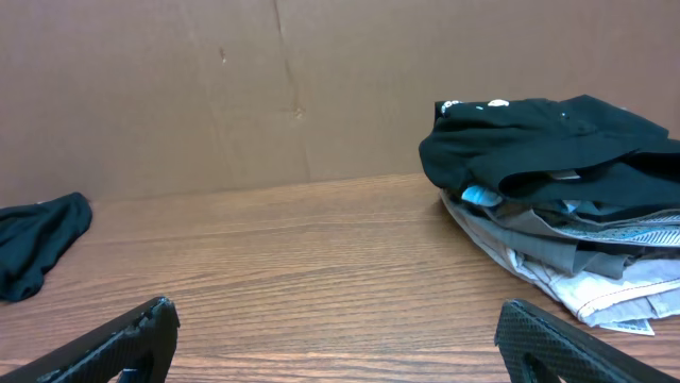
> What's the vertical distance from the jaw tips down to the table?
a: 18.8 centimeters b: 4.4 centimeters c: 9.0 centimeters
a
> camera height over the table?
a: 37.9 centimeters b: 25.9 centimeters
b
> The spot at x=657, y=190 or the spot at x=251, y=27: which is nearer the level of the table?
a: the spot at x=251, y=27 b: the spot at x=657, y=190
b
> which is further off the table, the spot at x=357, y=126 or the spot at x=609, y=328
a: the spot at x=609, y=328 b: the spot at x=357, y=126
b
